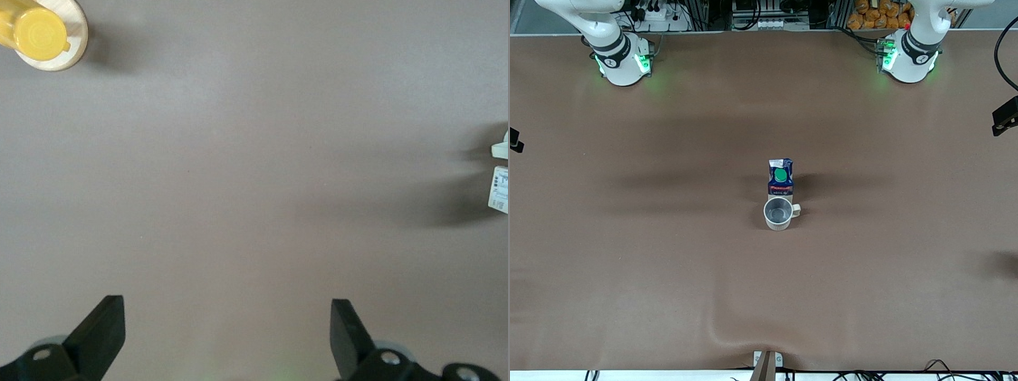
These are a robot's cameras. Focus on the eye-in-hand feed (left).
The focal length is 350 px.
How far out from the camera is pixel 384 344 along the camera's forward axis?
678 mm

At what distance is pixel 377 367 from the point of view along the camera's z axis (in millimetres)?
102

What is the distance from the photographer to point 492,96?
574mm

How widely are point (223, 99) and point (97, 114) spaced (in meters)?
0.223

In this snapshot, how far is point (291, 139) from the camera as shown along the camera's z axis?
0.602m

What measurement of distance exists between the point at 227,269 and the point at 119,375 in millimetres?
332

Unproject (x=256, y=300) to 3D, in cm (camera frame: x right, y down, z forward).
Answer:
(0.5, 21.0, 67.1)

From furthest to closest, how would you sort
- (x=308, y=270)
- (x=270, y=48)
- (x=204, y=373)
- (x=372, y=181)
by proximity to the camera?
1. (x=204, y=373)
2. (x=308, y=270)
3. (x=372, y=181)
4. (x=270, y=48)

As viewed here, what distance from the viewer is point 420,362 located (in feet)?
2.250

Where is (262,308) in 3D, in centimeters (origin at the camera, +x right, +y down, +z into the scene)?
(1.7, 22.7, 67.5)

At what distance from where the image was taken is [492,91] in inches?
22.52

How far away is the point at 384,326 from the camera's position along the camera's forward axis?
2.206ft

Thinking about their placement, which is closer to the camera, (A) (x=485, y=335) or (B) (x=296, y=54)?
(B) (x=296, y=54)

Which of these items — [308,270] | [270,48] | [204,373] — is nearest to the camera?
[270,48]

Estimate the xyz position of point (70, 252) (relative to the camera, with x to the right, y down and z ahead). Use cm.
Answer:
(-35.1, 11.8, 66.5)

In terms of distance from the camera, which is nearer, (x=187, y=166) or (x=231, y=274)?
(x=187, y=166)

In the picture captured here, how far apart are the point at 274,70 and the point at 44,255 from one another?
1.811ft

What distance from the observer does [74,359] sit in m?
0.112

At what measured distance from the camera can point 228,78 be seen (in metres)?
0.583

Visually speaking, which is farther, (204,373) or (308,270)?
(204,373)

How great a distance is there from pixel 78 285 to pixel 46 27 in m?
0.468

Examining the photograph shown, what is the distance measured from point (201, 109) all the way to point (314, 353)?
513mm

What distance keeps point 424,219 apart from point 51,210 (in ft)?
2.235
